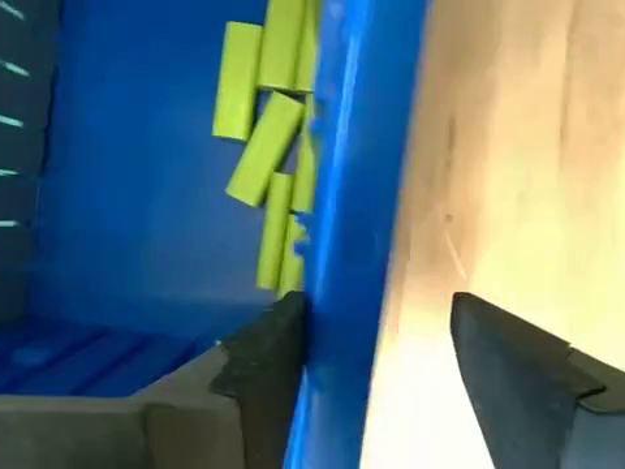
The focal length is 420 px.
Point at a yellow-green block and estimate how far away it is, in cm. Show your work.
Position in the image: (241, 39)
Edges: (219, 78), (256, 83)
Apparent span = sqrt((256 - 219)^2 + (83 - 78)^2) = 37 px
Physical span: about 2.1 cm
Depth = focal length * physical span / apparent span = 420 * 2.1 / 37 = 23.8 cm
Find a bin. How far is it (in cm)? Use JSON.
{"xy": [89, 240], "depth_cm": 24.4}
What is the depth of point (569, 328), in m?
0.254
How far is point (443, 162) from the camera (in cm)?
27.1
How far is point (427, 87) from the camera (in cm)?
27.3
